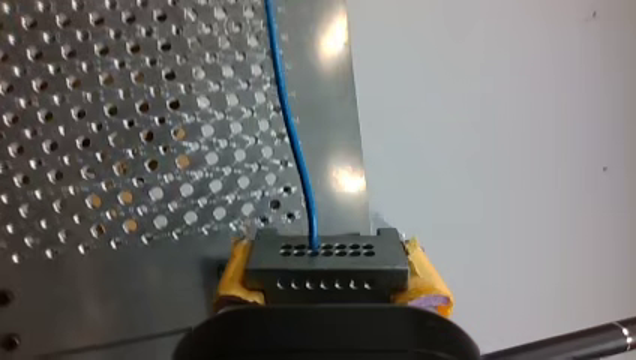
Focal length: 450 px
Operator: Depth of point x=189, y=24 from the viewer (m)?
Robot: 0.311 m
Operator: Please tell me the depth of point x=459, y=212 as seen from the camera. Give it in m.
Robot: 0.406 m
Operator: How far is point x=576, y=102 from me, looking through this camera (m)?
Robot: 0.425 m
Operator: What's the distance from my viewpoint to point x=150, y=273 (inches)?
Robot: 12.3 in
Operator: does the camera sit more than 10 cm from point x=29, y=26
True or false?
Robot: true
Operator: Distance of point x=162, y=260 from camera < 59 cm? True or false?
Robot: true
